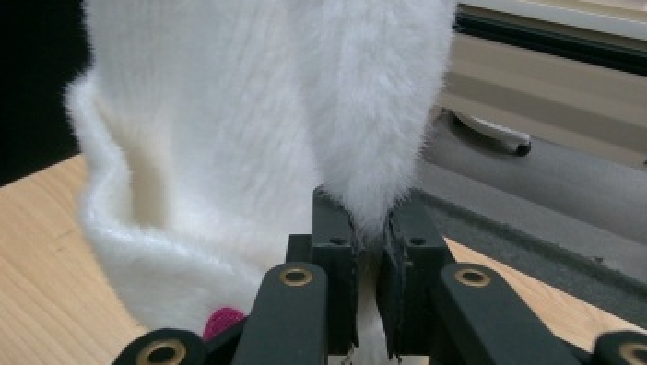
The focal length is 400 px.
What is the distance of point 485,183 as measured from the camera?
161.4cm

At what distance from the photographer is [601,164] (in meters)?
1.770

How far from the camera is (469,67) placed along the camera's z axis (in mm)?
1329

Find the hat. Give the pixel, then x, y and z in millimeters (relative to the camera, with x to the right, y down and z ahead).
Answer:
(242, 124), at (-29, -21, 144)

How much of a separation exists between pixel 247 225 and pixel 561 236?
1507mm

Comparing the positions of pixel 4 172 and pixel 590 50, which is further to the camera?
pixel 4 172

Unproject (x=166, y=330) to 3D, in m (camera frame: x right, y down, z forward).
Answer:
(-0.024, 0.023, 0.062)

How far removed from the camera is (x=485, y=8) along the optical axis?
1.186 meters

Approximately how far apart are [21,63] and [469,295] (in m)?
1.193

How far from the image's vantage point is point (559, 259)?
1300mm

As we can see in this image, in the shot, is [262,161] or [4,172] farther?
[4,172]

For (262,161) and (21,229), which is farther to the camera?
(21,229)

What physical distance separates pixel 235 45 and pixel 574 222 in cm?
163.7

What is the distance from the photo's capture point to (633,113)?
112.7 cm

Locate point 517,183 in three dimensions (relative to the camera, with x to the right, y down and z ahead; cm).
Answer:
(79.0, 0.4, 162.3)

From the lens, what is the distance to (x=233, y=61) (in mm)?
136

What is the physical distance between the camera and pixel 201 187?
0.166m

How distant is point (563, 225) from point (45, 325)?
1.544m
